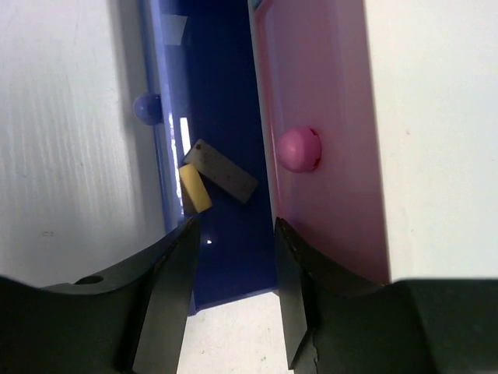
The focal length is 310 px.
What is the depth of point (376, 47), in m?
0.09
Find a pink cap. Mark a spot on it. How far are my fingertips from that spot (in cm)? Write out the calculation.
Where the fingertips would meet: at (236, 225), depth ≈ 14.9 cm
Pink cap: at (298, 147), depth ≈ 11.7 cm
Ahead = object depth - fingertip depth = 11.7 - 14.9 = -3.2 cm
Right of the fingertips ≈ 2.5 cm
Down from the fingertips ≈ -3.3 cm
Total distance = √(ahead² + right² + down²) = √((-3.2)² + 2.5² + (-3.3)²) = 5.2 cm
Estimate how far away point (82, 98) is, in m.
0.20
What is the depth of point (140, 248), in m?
0.21
